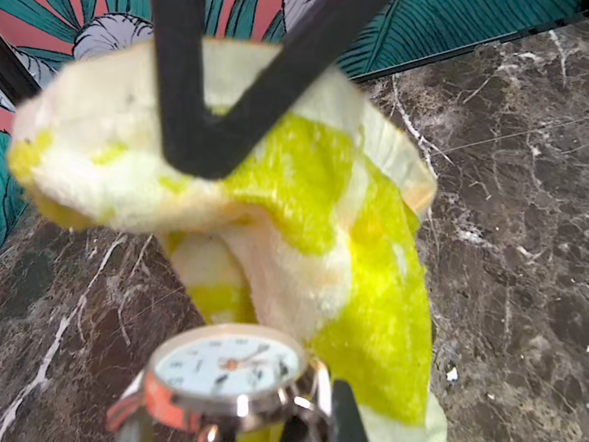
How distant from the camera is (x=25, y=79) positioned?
637 mm

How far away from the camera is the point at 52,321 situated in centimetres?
46.3

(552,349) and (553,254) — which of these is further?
(553,254)

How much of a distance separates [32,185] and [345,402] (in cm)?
7.5

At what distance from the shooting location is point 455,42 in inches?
21.88

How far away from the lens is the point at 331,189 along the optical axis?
0.381 feet

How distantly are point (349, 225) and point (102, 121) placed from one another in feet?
0.205

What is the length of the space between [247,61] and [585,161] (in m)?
0.343

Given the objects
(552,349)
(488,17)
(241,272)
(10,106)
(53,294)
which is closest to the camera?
(241,272)

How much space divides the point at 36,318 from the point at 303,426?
46.1cm

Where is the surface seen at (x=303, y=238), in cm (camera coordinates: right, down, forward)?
(0.2, 0.3, 11.5)

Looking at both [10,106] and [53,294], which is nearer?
[53,294]

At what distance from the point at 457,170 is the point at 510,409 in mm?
181

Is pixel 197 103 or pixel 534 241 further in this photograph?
pixel 534 241

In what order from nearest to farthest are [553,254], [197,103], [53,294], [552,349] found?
[197,103], [552,349], [553,254], [53,294]

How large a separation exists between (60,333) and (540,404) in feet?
1.278

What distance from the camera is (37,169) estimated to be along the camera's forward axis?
0.098m

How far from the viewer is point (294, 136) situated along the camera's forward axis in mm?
106

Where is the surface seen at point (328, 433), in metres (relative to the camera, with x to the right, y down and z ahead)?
(0.006, 0.033, 0.085)

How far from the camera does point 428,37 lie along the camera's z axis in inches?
21.71

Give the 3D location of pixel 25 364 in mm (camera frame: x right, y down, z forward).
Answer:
(-231, 111, 443)

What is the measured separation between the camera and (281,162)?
106 mm

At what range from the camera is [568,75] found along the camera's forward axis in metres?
0.404
